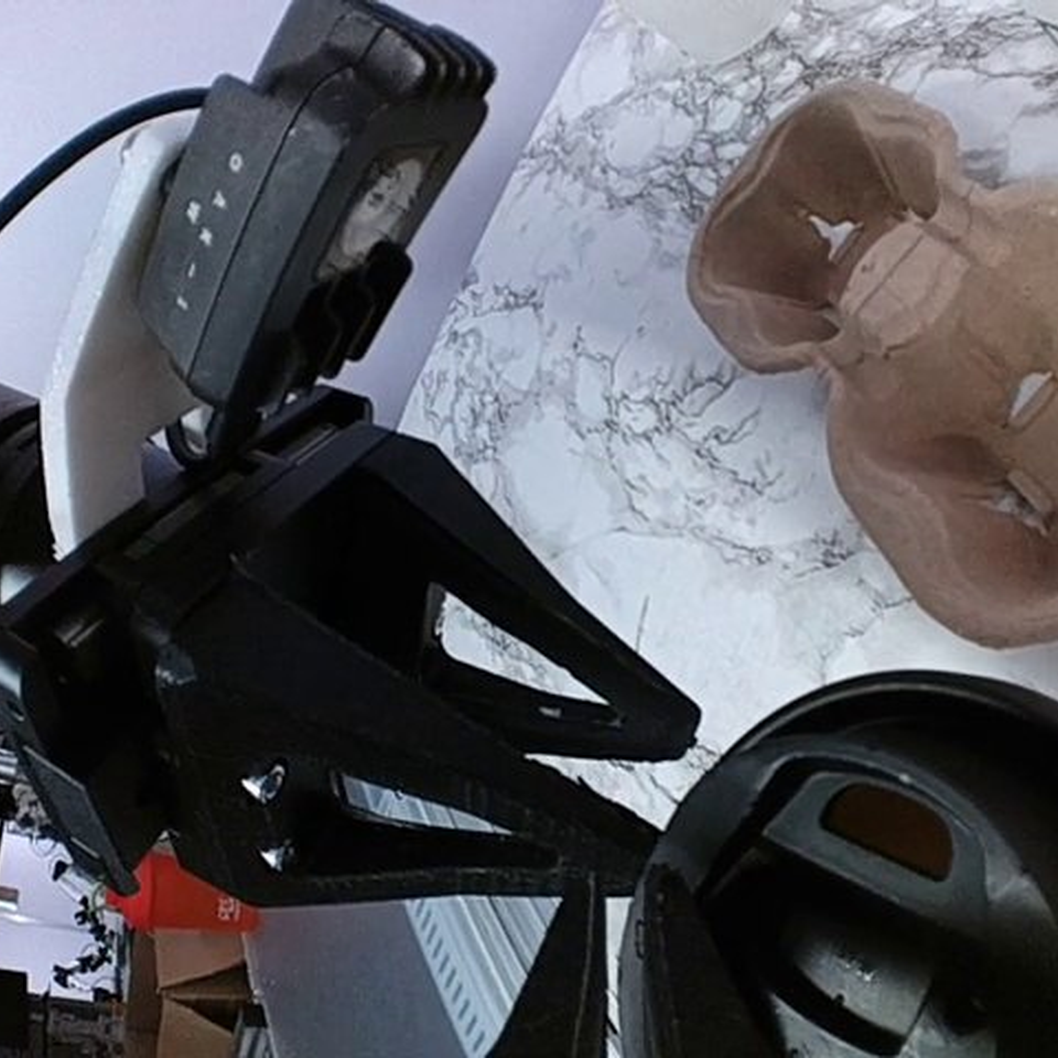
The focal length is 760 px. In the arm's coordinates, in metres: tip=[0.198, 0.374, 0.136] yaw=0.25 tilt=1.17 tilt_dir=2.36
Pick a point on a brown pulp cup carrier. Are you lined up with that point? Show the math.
Brown pulp cup carrier: at (1048, 373)
Where the gripper would land if lowered vertically: (1003, 860)
Gap right in the image ≈ 0.043 m
Gap up in the image ≈ 0.126 m
Image right, in the arm's axes = (cos(yaw), sin(yaw)) = (cos(0.25), sin(0.25)) = (0.969, 0.247)
Image up, in the arm's axes = (-sin(yaw), cos(yaw)) = (-0.247, 0.969)
Move = gap right · image right + gap up · image up = 0.043 · (0.969, 0.247) + 0.126 · (-0.247, 0.969) = (0.011, 0.133) m
Target = tip + move = (0.198, 0.374) + (0.011, 0.133) = (0.209, 0.507) m
Length of the move = √(0.011² + 0.133²) = 0.133 m
Lined up (within 0.02 m)? 0.133 ≥ 0.02, so no
